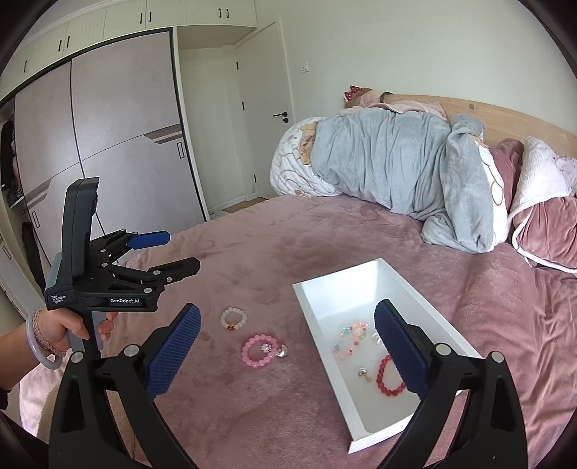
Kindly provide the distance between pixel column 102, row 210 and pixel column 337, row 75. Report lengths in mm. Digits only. 2098
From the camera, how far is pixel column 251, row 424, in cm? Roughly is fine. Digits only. 24
